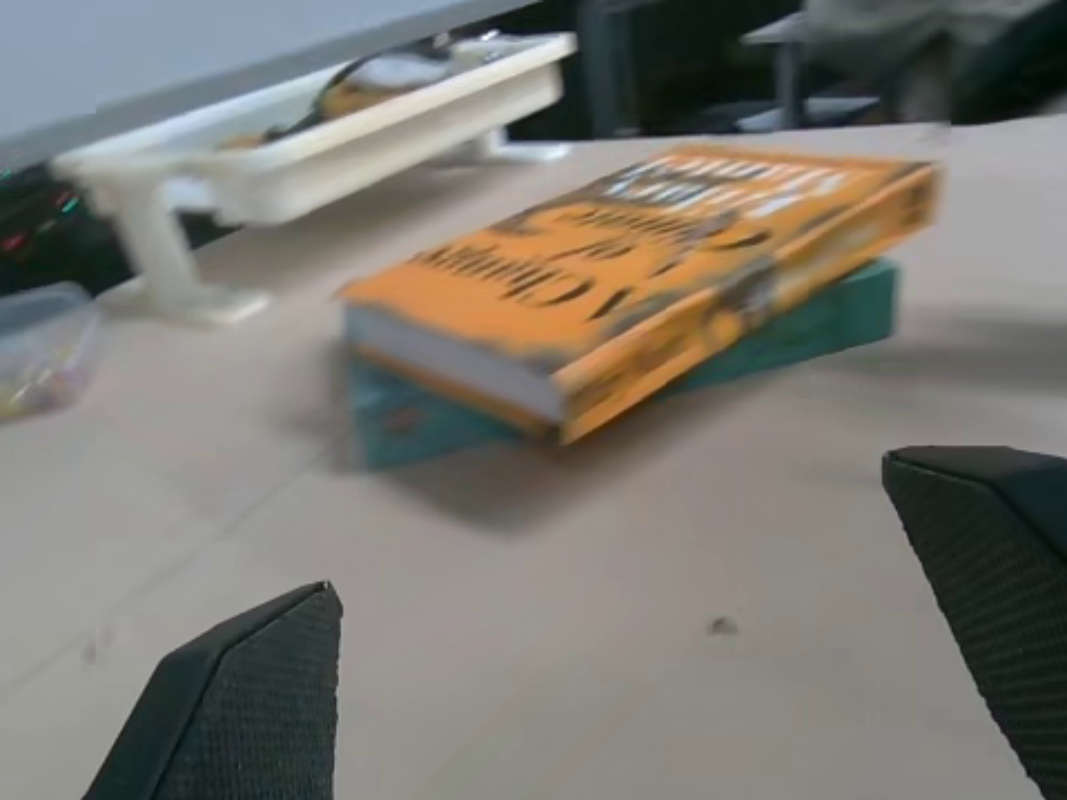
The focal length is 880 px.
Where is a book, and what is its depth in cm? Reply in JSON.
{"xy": [560, 315], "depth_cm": 32.1}
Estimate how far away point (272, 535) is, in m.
0.329
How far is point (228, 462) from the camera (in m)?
0.384
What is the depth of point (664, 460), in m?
0.324
